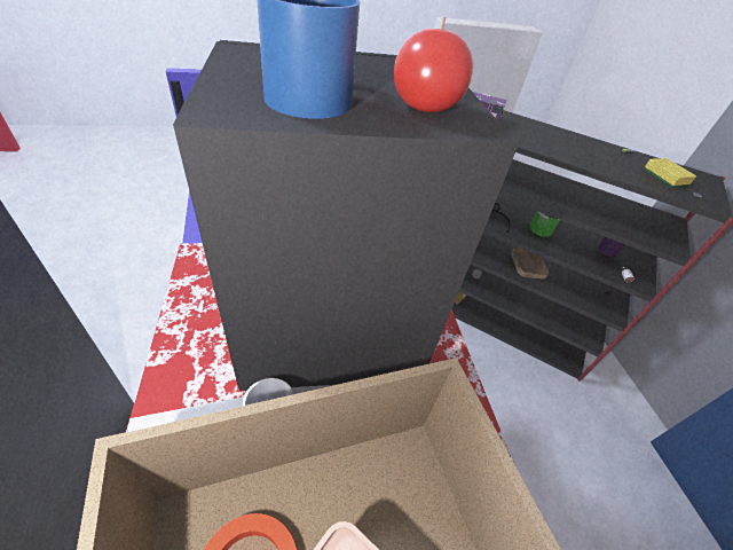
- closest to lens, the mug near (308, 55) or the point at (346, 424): The mug near (308, 55)
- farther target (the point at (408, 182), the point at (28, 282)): The point at (28, 282)
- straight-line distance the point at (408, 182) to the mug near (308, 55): 14cm
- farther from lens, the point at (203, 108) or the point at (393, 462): The point at (393, 462)
